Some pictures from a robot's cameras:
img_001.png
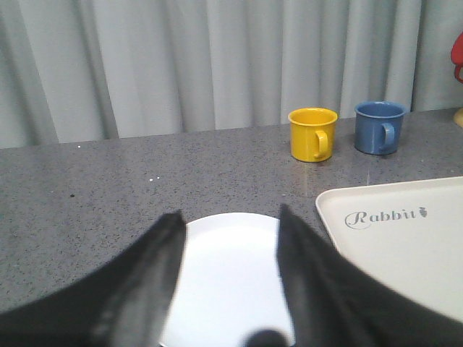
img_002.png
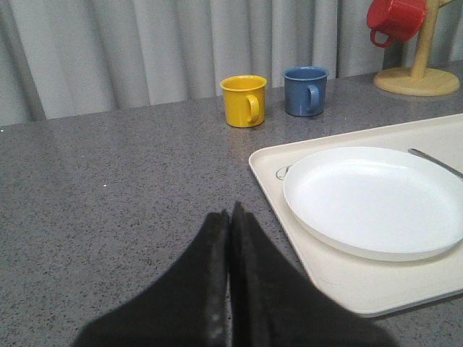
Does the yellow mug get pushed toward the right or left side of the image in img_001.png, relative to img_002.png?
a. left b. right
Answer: b
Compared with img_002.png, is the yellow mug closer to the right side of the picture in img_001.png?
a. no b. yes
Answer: b
